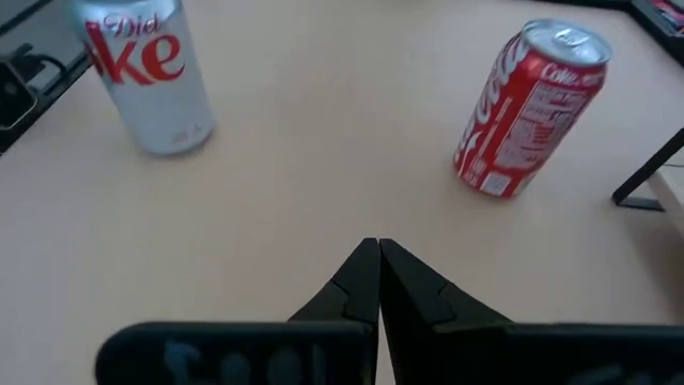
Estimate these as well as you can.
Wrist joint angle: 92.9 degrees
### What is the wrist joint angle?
92.9 degrees

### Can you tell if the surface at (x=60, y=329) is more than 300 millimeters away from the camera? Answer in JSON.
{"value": false}

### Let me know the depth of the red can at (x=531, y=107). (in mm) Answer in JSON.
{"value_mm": 215}

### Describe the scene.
Two soda cans stand on a pale, smooth surface, a silver one with red lettering on the left and a red one on the right. A black gripper reaches in from the bottom of the view. Some dark objects are partly visible around the edges.

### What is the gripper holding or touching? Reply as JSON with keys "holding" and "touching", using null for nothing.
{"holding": null, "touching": null}

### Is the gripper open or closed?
It looks closed.

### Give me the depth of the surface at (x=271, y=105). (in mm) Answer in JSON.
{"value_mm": 339}

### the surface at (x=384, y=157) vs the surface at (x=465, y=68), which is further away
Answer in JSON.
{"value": "surface at (x=465, y=68)"}

